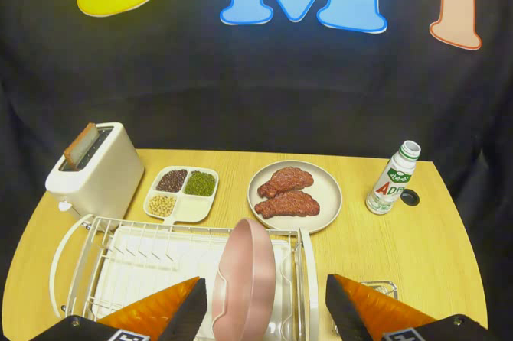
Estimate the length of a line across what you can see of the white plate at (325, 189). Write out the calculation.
Physical size ≈ 20.6 cm
Opposite edges: (247, 190), (342, 200)
Size in the image = √((342 − 247)² + (200 − 190)²) = 96 px
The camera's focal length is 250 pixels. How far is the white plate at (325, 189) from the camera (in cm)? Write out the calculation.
Depth = focal length × physical size / size in the image = 250 × 20.6 / 96 = 53.6 cm
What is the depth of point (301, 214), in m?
0.50
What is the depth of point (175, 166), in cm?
60.1
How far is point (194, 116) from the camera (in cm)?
61.0
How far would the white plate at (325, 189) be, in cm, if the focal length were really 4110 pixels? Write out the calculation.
Depth = focal length × physical size / size in the image = 4110 × 20.6 / 96 = 881.9 cm
